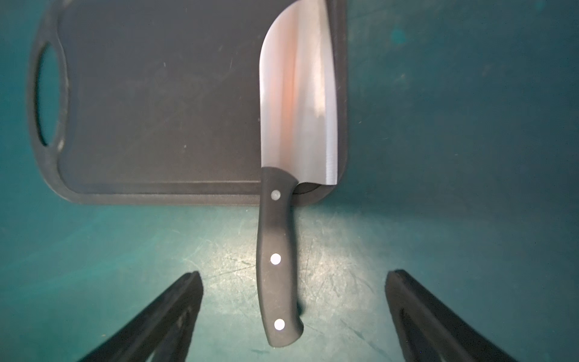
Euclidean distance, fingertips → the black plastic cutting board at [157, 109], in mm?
200
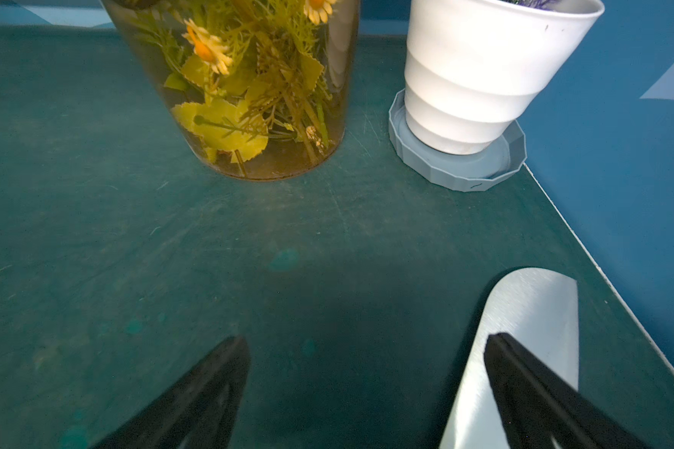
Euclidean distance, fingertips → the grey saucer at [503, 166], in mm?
238
